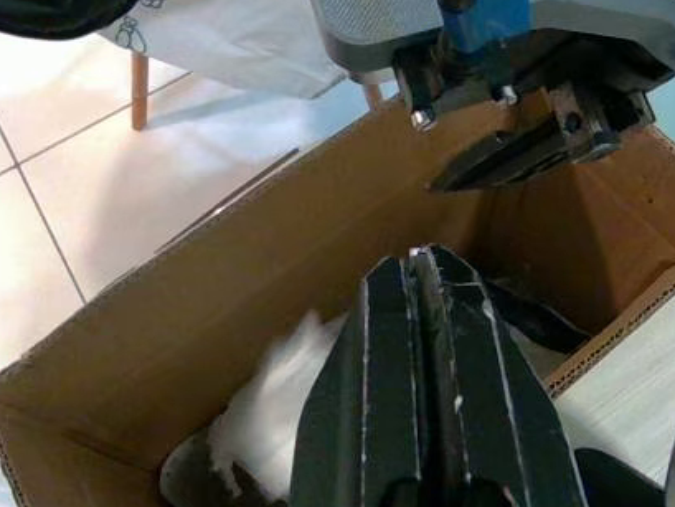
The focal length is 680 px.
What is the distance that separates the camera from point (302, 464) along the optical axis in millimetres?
74

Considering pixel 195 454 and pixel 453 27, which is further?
pixel 195 454

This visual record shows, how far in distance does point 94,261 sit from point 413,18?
2.716 feet

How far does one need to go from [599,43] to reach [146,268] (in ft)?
0.977

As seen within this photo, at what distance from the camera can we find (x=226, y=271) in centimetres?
46.5

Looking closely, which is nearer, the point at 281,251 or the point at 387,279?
the point at 387,279

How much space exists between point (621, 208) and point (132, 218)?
635mm

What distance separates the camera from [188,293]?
0.453 m

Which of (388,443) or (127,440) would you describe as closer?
(388,443)

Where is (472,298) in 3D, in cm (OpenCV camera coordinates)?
(1.7, 0.5, 8.4)

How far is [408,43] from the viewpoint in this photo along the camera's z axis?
0.474ft

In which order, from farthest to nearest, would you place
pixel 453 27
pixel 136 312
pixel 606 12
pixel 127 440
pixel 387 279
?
1. pixel 127 440
2. pixel 136 312
3. pixel 606 12
4. pixel 453 27
5. pixel 387 279

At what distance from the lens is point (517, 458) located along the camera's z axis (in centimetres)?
6.7

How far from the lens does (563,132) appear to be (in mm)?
204

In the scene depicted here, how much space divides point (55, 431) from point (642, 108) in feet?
1.327

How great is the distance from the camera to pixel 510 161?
9.34 inches

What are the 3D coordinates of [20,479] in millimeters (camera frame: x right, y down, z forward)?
(-160, 114, 356)

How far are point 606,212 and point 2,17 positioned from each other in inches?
20.20

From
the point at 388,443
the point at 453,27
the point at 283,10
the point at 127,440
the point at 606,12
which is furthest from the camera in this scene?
the point at 283,10

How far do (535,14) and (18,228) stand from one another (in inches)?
35.91

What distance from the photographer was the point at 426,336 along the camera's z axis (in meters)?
0.083

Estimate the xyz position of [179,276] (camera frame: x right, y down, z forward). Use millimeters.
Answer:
(-100, 14, 432)

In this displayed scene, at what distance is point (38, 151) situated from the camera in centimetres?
97.3
